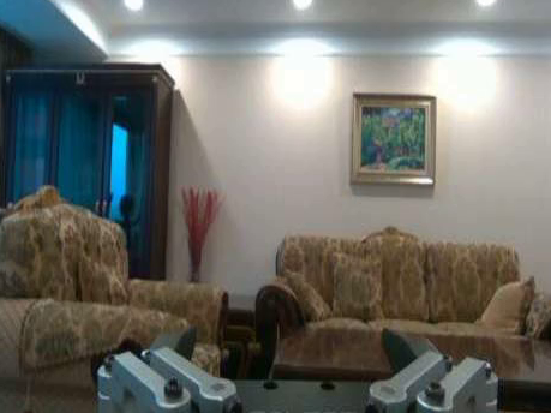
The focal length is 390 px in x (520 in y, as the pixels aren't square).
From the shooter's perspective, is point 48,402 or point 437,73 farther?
point 437,73

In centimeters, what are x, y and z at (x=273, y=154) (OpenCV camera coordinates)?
(-2.6, -39.7, 387.1)

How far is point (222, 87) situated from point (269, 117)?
540 millimetres

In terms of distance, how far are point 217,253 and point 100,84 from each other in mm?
1622

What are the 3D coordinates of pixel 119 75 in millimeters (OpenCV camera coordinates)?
(-1438, -912, 3549)

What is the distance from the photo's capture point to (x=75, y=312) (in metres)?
1.487

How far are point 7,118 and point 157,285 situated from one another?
2.481 meters

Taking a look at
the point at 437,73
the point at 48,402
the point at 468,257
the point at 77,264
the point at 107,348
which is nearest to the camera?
the point at 107,348

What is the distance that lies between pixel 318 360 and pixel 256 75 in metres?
2.689

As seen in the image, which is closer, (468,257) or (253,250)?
(468,257)

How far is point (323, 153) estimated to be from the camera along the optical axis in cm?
383.3

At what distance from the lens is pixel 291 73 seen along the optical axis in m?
3.914

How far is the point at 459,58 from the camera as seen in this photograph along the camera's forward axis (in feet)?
12.413

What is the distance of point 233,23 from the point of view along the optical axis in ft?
12.874

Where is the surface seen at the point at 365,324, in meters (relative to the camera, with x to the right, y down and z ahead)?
(0.694, 0.680, 3.013)

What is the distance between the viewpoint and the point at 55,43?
393.4 centimetres

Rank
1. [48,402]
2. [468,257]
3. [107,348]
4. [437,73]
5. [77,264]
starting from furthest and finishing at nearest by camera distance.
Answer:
[437,73] > [468,257] > [77,264] > [48,402] > [107,348]

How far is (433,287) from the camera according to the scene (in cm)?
335.1

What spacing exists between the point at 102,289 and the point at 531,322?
2.832 metres

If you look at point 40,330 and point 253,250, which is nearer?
point 40,330

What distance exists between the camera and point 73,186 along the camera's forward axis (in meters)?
3.636

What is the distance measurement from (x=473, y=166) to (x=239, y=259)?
2.337m

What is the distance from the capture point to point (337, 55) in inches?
153.10
